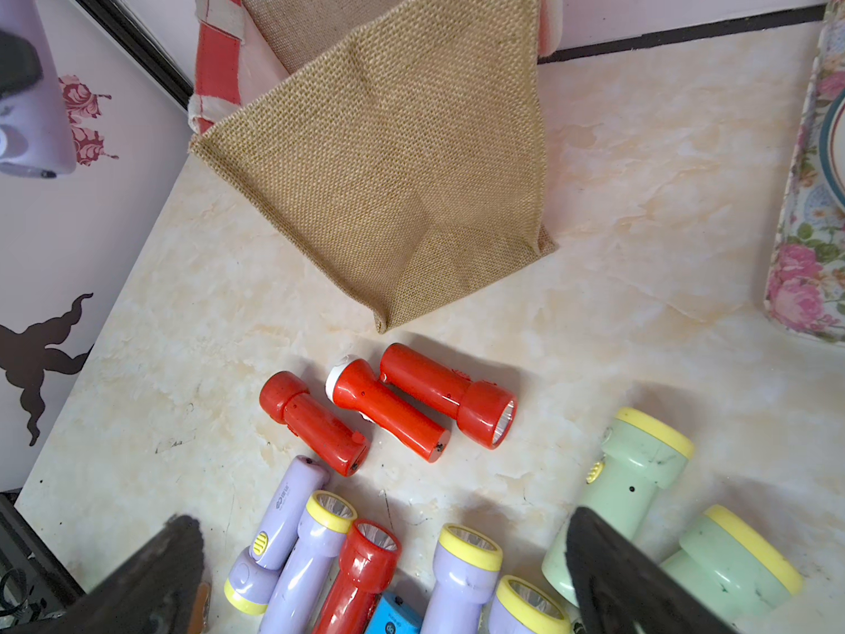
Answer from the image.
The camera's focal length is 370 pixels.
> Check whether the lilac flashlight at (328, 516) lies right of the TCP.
Nope
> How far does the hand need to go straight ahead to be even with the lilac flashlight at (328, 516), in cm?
Roughly 15.0 cm
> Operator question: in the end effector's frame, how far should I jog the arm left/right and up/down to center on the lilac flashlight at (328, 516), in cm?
4.8 cm left, 19.0 cm down
